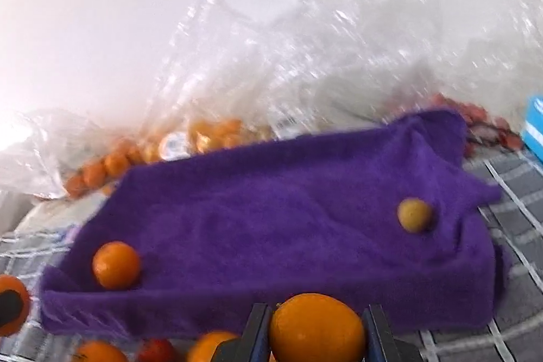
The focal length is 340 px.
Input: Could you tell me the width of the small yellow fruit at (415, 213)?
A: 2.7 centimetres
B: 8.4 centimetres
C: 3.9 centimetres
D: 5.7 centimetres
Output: A: 2.7 centimetres
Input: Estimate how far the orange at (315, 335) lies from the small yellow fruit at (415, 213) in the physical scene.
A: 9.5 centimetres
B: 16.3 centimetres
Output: B: 16.3 centimetres
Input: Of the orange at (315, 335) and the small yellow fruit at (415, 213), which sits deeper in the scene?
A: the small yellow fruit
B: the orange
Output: A: the small yellow fruit
